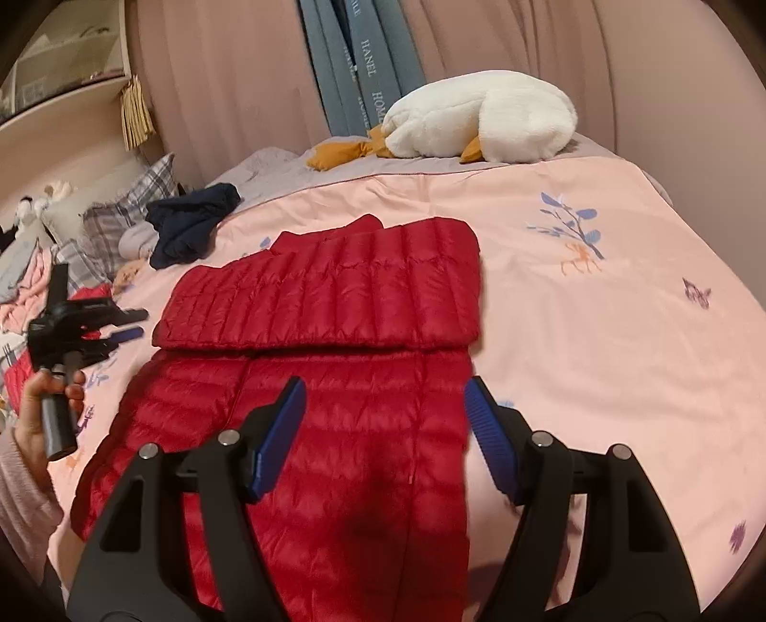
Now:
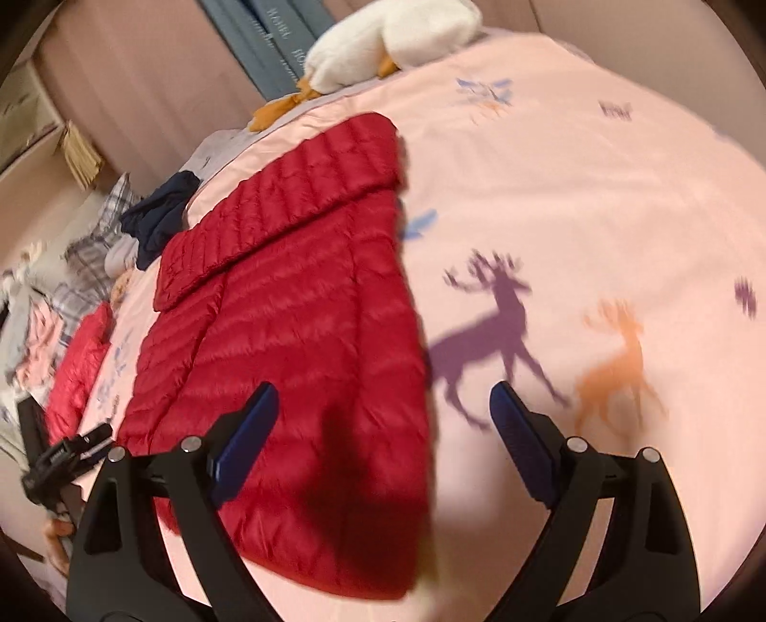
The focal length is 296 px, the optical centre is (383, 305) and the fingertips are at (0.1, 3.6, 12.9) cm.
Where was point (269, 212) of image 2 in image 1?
[313, 307]
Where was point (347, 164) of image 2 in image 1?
[424, 290]
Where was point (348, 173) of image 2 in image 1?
[423, 304]
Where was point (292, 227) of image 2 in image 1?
[337, 347]
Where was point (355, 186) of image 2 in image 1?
[429, 333]
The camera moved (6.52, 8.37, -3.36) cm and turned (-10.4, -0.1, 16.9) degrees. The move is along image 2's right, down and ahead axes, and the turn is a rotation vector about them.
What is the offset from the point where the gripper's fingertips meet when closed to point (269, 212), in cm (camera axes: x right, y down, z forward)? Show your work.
Match in image 1: (313, 307)
Lens distortion: too large to triangulate
Depth by eye ~ 29.8 cm
Right of the camera ~ -12.7 cm
Down from the camera ~ -10.3 cm
From the fingertips = (right, down, depth) - fingertips = (-12.7, -10.3, 29.8) - (0.1, 3.6, 12.9) = (-12.8, -13.9, 16.9) cm
Between the fingers? no
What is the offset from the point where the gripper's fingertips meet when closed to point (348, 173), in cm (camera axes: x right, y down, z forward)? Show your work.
Match in image 1: (423, 304)
Lens distortion: too large to triangulate
Depth by eye ~ 27.7 cm
Right of the camera ~ -3.6 cm
Down from the camera ~ -13.3 cm
From the fingertips = (right, down, depth) - fingertips = (-3.6, -13.3, 27.7) - (0.1, 3.6, 12.9) = (-3.7, -16.9, 14.8) cm
Between the fingers? no
